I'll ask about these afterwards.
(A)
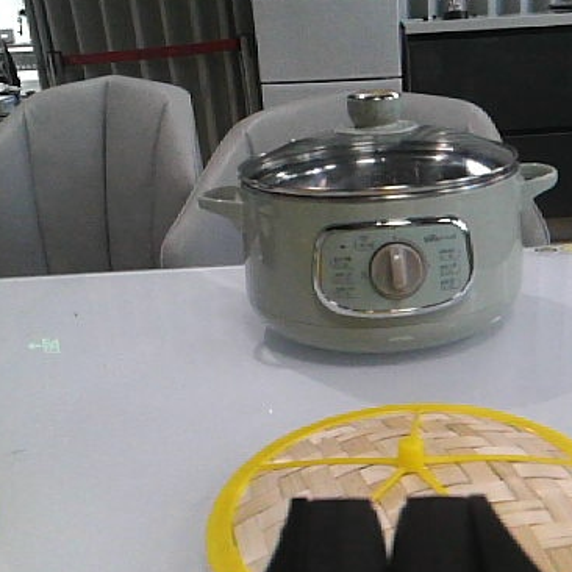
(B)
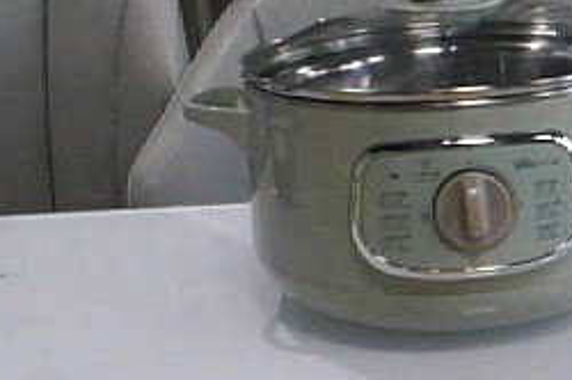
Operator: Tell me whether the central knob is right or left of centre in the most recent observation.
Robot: right
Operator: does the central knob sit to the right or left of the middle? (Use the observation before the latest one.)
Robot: right
